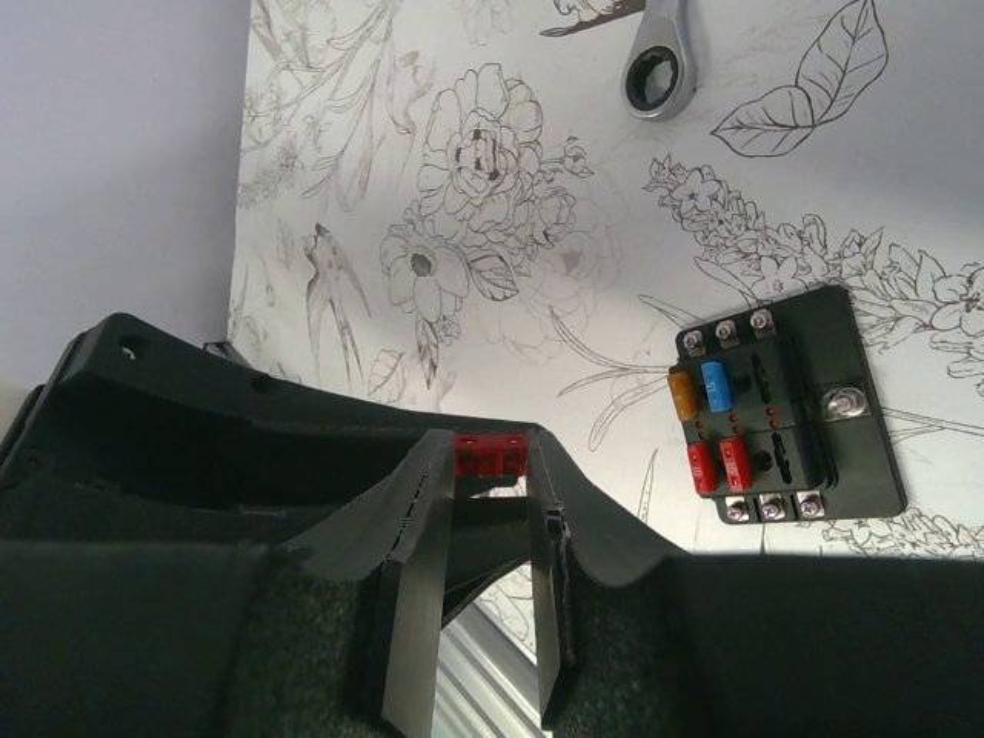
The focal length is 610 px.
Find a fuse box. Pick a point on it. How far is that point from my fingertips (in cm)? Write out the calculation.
Where the fingertips would meet: at (473, 445), depth ≈ 14.9 cm
Fuse box: at (771, 383), depth ≈ 22.3 cm
Forward = object depth - fingertip depth = 22.3 - 14.9 = 7.4 cm
Right of the fingertips ≈ 10.7 cm
Down from the fingertips ≈ -1.4 cm
Total distance = sqrt(forward^2 + right^2 + down^2) = sqrt(7.4^2 + 10.7^2 + (-1.4)^2) = 13.1 cm
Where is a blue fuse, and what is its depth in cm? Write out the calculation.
Position in the image: (715, 380)
Opposite edges: (712, 362), (722, 411)
Apparent span = sqrt((722 - 712)^2 + (411 - 362)^2) = 50 px
Physical span ≈ 1.9 cm
Distance = focal length * physical span / apparent span = 610 * 1.9 / 50 = 23.2 cm
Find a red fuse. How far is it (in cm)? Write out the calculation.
Position in the image: (732, 449)
Opposite edges: (731, 438), (743, 490)
Apparent span = sqrt((743 - 731)^2 + (490 - 438)^2) = 53 px
Physical span ≈ 2.0 cm
Distance = focal length * physical span / apparent span = 610 * 2.0 / 53 = 23.0 cm
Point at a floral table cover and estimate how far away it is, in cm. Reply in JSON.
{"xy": [469, 239], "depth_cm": 36.8}
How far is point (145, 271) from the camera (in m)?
0.633
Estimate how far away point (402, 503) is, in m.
0.094
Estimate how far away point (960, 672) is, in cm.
3.1
